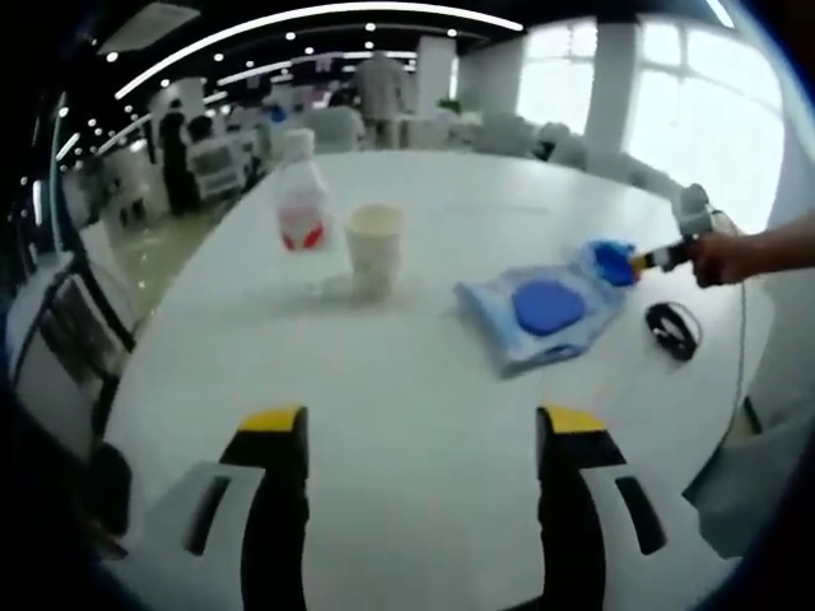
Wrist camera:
Edge to edge, the paper cup at x=373, y=248 spans 5 cm.
The distance from the light-blue wipes pack at x=541, y=313 to the blue plastic bag at x=613, y=261 is 19 cm.
In the real world, the longest dimension of the paper cup at x=373, y=248 is about 10 cm.
For the white table at x=419, y=509 versus the paper cup at x=373, y=248, the deeper object is the paper cup.
For the blue plastic bag at x=613, y=261 versus the light-blue wipes pack at x=541, y=313, the deeper object is the blue plastic bag.
